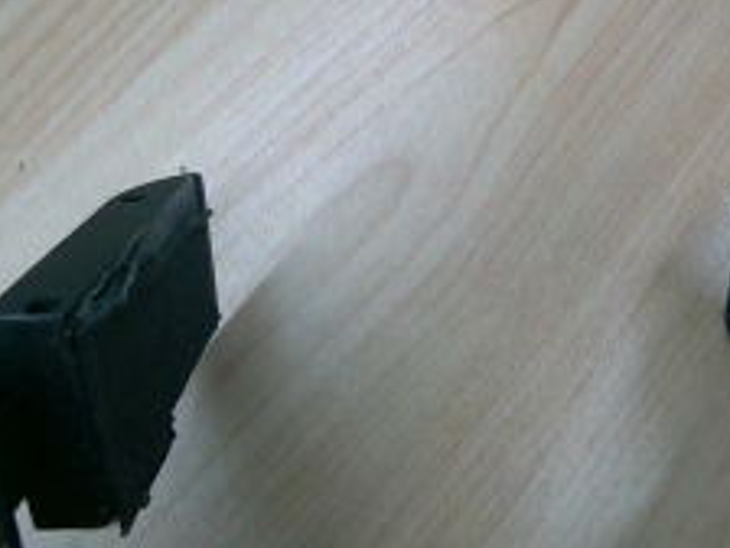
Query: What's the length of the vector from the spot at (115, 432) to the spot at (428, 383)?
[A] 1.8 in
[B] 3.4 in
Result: A
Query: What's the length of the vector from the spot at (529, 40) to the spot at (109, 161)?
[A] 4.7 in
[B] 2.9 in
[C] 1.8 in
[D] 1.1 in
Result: B
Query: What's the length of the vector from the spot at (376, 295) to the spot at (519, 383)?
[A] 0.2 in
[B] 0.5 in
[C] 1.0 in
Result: C
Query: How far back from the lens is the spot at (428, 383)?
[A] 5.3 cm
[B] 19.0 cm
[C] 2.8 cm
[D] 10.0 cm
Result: D
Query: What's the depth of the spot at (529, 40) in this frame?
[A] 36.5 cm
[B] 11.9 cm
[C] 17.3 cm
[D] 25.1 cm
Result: B
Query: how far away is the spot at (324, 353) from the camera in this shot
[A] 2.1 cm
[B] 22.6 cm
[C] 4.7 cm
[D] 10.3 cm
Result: D
